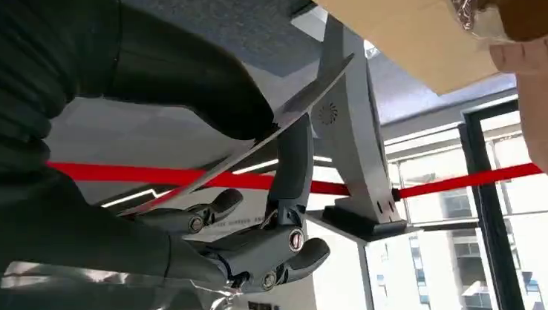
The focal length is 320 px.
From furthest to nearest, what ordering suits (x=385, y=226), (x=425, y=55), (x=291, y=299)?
1. (x=291, y=299)
2. (x=385, y=226)
3. (x=425, y=55)

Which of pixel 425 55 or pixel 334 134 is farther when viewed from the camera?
pixel 334 134

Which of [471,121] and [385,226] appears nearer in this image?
[385,226]

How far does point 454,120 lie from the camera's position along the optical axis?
11.096 feet

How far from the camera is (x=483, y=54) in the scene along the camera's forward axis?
0.472m

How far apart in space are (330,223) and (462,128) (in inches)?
115.99

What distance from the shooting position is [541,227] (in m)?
2.852

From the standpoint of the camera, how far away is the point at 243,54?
6.248 ft

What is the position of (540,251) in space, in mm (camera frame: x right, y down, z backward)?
(2380, 858, -2824)

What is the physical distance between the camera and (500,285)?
2909 millimetres

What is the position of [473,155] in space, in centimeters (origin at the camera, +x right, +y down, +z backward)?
(206.2, 0.5, -331.8)

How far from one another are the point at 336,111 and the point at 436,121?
260.4cm

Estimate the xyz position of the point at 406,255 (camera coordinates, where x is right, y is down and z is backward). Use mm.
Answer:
(1565, 1190, -3749)

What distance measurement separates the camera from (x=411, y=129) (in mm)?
3649

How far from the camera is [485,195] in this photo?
3108 millimetres

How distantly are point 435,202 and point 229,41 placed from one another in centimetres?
302.9

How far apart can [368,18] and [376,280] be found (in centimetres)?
405.4

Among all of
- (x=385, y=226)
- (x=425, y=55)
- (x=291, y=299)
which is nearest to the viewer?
(x=425, y=55)

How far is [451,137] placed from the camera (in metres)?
3.641

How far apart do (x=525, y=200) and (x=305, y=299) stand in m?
2.271

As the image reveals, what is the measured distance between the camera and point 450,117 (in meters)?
3.421

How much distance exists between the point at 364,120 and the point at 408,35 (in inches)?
41.82

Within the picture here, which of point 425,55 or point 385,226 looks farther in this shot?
point 385,226
